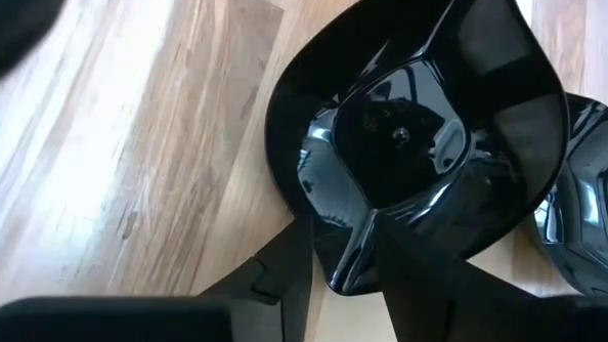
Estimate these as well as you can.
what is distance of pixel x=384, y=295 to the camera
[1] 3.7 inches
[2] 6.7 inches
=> [1] 3.7 inches
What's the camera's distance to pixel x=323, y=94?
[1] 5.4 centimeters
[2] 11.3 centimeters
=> [2] 11.3 centimeters
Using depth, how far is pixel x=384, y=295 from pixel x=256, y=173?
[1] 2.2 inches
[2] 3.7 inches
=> [1] 2.2 inches
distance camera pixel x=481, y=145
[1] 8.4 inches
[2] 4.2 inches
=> [2] 4.2 inches
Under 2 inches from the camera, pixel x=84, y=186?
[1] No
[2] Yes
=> [1] No
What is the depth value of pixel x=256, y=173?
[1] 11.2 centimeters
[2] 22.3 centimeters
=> [1] 11.2 centimeters
